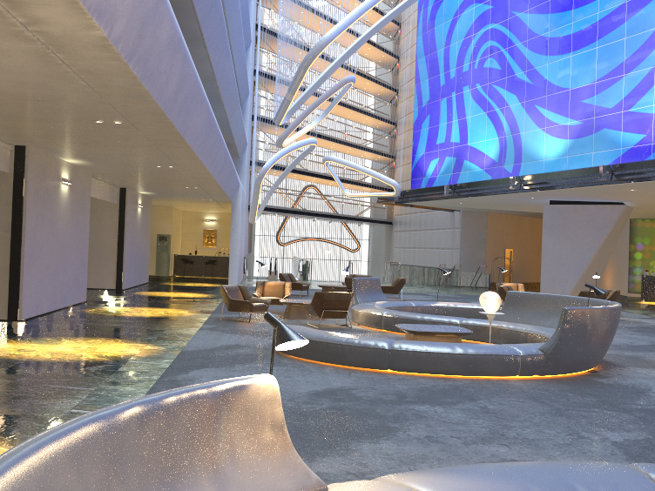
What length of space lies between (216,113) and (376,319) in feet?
53.1

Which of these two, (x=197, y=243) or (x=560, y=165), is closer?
(x=560, y=165)

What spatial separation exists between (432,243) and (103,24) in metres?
45.5

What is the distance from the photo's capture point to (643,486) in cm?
440

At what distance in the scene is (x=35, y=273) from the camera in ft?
50.9

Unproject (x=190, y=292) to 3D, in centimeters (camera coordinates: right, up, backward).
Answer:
(-460, -159, -2564)

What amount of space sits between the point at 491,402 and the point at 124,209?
19.1 metres

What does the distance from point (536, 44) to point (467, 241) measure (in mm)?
16501

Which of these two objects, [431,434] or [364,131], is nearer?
[431,434]

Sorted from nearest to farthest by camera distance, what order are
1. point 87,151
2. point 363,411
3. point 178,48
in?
point 363,411, point 178,48, point 87,151

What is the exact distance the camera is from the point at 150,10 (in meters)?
7.61

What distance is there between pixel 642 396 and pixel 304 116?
70.8ft

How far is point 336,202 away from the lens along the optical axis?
5260cm

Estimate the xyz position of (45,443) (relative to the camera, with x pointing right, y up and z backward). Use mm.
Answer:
(-912, -642, -2456)

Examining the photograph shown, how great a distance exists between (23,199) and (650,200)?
24.8 metres

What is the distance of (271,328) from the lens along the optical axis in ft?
50.7

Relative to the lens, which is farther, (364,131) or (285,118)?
(364,131)

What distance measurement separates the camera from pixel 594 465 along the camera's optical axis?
4681 millimetres

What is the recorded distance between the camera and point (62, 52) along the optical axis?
7.36 meters

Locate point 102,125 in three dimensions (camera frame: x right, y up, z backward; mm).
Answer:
(-3557, 1893, -12006)

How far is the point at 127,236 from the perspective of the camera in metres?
25.8

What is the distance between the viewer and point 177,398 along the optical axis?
11.0 ft

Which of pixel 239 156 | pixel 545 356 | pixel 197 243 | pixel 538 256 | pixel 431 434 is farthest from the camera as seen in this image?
pixel 538 256
